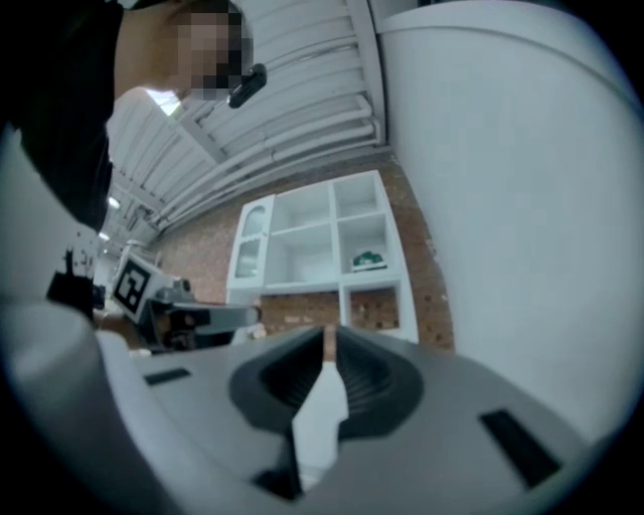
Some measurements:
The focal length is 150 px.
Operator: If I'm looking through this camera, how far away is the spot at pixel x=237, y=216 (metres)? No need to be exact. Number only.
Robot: 1.59
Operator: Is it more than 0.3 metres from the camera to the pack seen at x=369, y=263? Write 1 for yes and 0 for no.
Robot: 1
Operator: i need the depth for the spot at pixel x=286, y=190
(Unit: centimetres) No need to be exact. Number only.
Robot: 149
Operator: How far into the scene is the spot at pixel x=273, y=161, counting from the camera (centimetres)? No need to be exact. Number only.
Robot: 134
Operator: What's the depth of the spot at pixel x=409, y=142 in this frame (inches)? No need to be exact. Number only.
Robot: 35
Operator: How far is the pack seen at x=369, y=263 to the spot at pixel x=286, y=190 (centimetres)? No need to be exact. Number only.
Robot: 123
